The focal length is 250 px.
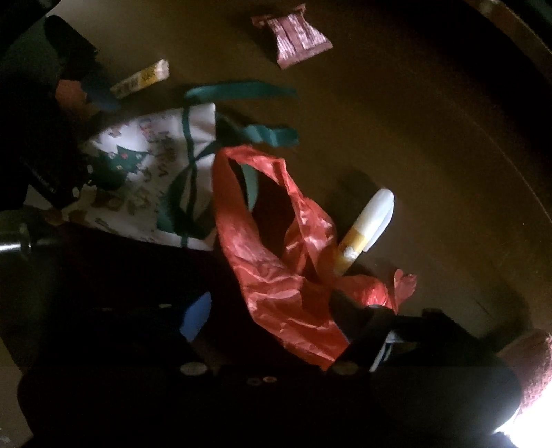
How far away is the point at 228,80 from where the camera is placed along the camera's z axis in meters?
0.218

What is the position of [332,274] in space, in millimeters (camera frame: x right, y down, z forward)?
(47, 32, 195)

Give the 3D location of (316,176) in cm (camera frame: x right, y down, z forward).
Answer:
(3.8, -4.8, 21.3)

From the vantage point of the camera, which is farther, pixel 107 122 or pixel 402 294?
pixel 107 122

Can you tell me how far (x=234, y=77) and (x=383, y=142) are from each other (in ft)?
0.502

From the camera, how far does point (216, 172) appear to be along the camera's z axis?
13.5 centimetres

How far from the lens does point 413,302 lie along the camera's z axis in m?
0.210

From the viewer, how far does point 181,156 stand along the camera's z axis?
20.0cm

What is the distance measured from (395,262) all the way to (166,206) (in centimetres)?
20.6

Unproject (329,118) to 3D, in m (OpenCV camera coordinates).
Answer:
(0.051, -0.101, 0.205)

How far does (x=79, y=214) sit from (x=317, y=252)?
22.1 cm

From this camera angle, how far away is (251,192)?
21.7 cm

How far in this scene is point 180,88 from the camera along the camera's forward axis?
227mm

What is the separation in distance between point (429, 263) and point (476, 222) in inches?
2.62

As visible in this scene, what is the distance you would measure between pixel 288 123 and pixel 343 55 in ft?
0.300

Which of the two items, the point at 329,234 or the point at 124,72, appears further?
the point at 124,72

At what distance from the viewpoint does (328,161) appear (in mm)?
210

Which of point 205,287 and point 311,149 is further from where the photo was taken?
point 205,287

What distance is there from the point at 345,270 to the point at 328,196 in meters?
0.064

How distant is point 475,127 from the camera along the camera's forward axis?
17.7cm

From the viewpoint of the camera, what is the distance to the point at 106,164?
0.199m
